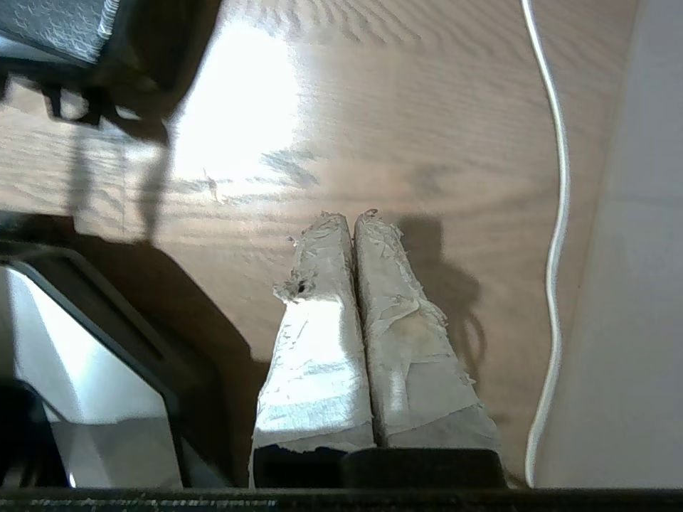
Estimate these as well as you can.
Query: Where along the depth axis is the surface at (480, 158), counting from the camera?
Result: 57.5 cm
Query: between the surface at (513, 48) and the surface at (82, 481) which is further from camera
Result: the surface at (513, 48)
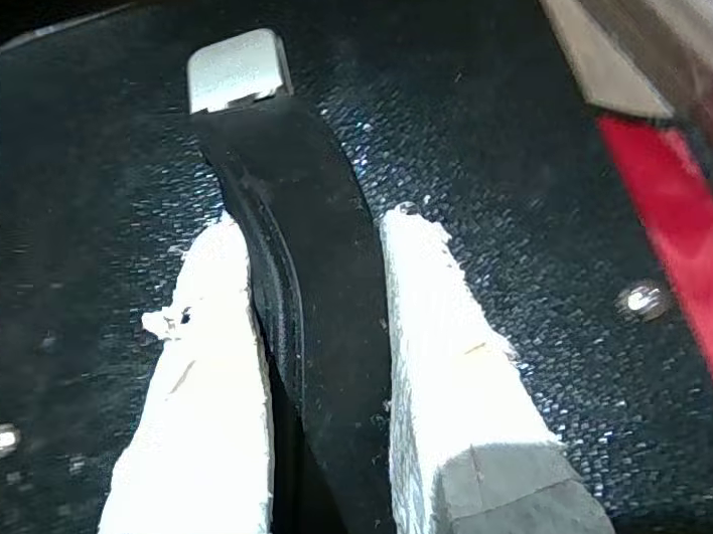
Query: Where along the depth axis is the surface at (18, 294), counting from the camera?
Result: 13.2 cm
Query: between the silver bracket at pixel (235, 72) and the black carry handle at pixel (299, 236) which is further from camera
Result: the silver bracket
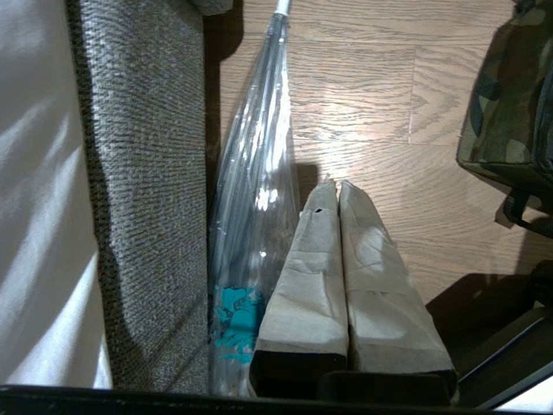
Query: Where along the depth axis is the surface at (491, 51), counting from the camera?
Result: 46.9 cm
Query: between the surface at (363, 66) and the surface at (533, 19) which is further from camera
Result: the surface at (363, 66)
